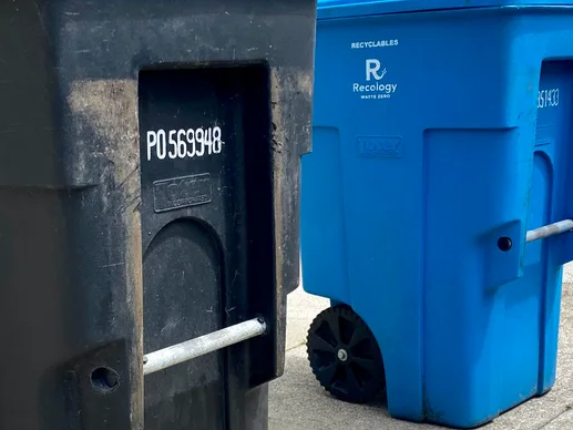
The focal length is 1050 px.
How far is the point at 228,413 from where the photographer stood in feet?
8.55

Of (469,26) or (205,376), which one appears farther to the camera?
(469,26)

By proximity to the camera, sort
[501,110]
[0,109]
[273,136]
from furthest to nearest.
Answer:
[501,110], [273,136], [0,109]

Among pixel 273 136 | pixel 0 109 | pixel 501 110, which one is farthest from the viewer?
pixel 501 110

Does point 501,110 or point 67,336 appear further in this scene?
point 501,110

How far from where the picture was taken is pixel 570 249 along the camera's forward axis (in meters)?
4.21

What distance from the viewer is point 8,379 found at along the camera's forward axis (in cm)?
222

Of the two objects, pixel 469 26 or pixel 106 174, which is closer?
pixel 106 174

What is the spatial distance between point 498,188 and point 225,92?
1578mm

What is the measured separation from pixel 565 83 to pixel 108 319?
102 inches

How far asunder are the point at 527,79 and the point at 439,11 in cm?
38

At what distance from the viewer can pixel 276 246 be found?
8.30 ft

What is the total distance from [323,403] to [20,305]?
235 centimetres

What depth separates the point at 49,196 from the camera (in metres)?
2.05

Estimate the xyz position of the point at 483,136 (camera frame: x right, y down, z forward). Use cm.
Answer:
(69, -27, 372)

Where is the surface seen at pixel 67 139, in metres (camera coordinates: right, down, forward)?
(-0.42, -0.14, 1.99)

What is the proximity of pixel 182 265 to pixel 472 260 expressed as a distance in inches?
65.6

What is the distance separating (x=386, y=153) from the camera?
3.91 meters

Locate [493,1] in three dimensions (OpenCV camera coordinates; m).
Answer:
(0.69, -0.71, 3.60)

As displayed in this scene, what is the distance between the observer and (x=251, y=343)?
8.49 ft

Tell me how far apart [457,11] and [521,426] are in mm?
1556

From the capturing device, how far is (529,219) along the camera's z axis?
13.2 ft

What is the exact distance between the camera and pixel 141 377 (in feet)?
7.21
